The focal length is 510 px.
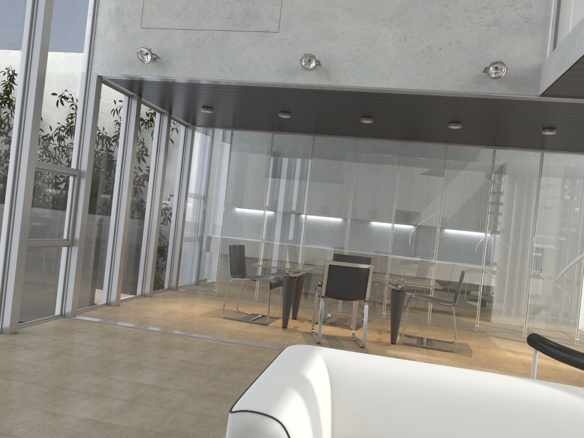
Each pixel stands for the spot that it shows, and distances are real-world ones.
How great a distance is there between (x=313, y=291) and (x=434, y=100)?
369 centimetres

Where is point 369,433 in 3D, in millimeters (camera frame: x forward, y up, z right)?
(2133, -906, 326)

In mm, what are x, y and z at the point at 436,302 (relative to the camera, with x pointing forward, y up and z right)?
(5916, -977, 1691)

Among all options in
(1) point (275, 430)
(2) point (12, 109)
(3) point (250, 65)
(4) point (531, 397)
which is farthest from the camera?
(3) point (250, 65)

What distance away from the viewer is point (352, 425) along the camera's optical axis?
2.15 m

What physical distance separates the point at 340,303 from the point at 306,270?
186cm

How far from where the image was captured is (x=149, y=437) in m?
2.85

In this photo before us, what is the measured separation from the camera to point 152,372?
3975mm

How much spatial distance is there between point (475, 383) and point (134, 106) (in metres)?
5.56

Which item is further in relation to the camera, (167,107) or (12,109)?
(167,107)

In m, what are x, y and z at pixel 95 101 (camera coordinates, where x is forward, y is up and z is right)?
(5.58, 1.29, -2.17)

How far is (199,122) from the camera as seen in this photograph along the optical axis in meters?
7.90

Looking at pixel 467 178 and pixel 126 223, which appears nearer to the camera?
pixel 126 223

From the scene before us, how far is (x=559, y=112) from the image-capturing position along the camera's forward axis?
515 cm

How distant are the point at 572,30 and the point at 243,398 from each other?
3824mm

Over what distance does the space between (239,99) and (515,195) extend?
4181 mm

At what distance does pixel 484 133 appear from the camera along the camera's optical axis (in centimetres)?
653

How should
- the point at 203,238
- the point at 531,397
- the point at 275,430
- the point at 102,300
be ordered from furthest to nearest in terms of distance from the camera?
the point at 203,238 → the point at 102,300 → the point at 531,397 → the point at 275,430

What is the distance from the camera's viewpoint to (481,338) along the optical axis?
22.5 feet

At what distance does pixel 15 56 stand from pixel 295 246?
459 centimetres

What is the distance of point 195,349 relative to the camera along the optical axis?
479cm

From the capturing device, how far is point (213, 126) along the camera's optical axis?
807 cm

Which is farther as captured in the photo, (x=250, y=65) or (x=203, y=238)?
(x=203, y=238)
